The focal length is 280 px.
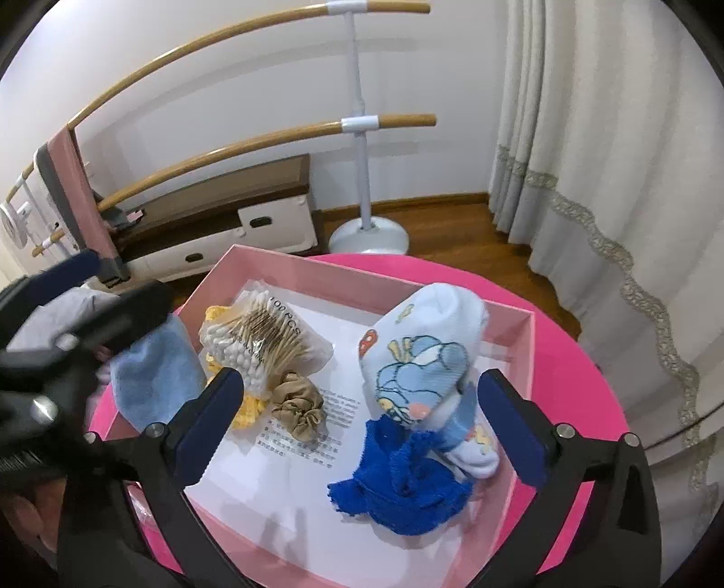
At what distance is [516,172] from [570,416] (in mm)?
1272

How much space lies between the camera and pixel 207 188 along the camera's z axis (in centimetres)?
122.4

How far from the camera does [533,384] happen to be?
0.659ft

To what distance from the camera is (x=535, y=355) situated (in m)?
0.217

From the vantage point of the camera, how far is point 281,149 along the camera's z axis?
128.9 centimetres

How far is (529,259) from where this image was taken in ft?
4.053

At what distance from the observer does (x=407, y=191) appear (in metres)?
1.603

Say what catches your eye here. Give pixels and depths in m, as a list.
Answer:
- white cartoon sock (426, 353): 0.153 m
- dark blue cloth (403, 489): 0.126 m
- light blue cloth (156, 376): 0.181 m
- pink round table (570, 353): 0.211 m
- tan scrunchie (299, 407): 0.182 m
- pink box (317, 273): 0.258 m

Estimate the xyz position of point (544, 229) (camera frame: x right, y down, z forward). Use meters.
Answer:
(0.839, -0.279, 1.041)

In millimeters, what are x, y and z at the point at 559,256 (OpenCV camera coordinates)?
(927, -164, 1044)

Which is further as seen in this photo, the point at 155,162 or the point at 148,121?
the point at 155,162

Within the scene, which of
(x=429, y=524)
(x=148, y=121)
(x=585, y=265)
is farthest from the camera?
(x=148, y=121)

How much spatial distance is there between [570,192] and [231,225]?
148.5 centimetres

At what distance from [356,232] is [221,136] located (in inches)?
35.51

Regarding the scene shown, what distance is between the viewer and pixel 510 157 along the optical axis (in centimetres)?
112.6

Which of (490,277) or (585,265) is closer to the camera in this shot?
(585,265)

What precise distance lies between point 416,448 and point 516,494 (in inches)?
4.56

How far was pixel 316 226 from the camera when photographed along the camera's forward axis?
1.381 m
